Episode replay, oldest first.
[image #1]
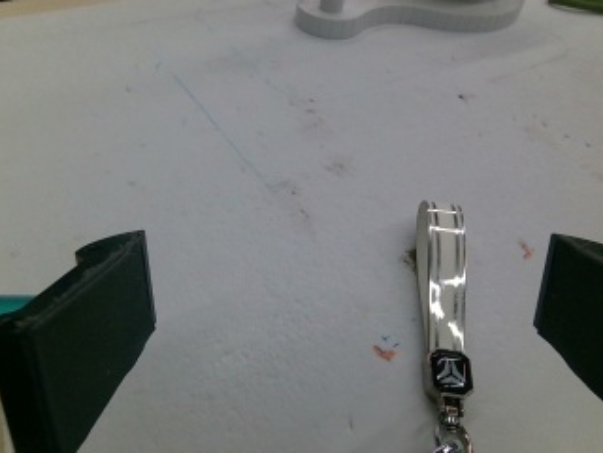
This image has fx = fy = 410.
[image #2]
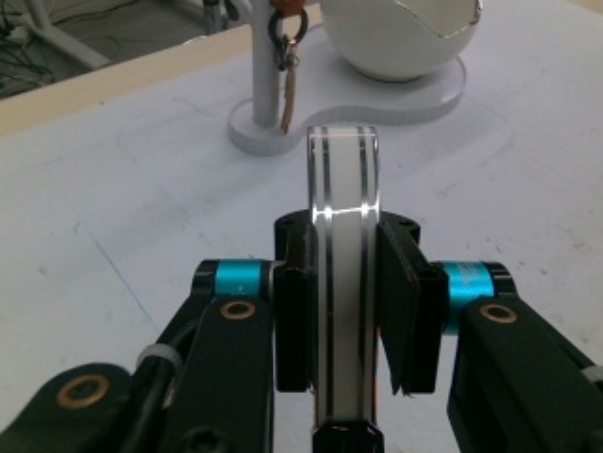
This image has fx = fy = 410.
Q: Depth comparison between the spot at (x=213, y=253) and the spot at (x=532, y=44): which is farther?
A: the spot at (x=532, y=44)
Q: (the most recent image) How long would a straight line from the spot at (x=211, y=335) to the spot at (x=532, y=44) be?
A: 538 millimetres
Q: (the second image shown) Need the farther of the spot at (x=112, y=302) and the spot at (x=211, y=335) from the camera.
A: the spot at (x=112, y=302)
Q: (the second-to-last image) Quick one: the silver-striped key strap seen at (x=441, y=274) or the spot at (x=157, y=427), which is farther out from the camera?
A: the silver-striped key strap seen at (x=441, y=274)
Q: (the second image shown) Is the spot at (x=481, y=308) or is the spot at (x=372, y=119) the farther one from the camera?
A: the spot at (x=372, y=119)
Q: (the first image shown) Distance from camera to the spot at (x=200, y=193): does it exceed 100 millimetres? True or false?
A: true
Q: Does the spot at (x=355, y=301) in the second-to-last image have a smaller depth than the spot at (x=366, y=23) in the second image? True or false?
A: true
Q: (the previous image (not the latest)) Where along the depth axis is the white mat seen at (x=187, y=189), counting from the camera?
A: 217 millimetres
